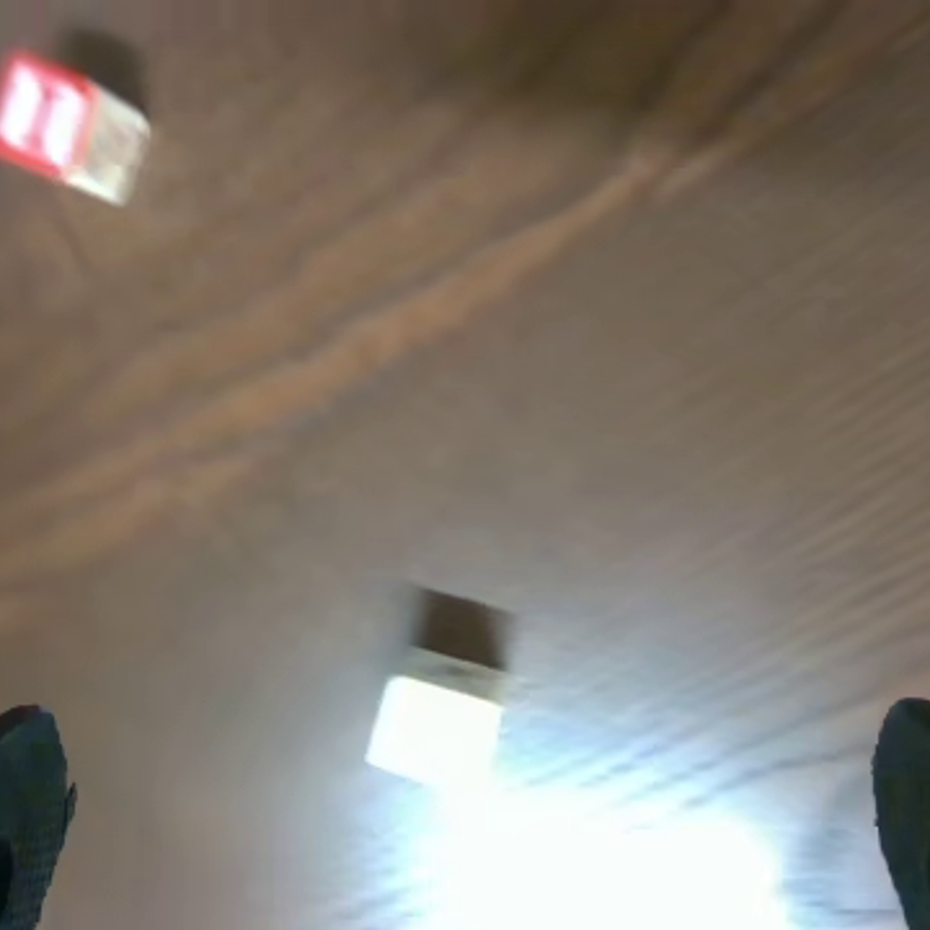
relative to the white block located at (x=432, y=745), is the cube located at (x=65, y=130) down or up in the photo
up
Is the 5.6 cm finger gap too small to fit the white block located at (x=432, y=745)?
no
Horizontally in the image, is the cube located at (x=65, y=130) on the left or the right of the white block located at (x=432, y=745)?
left
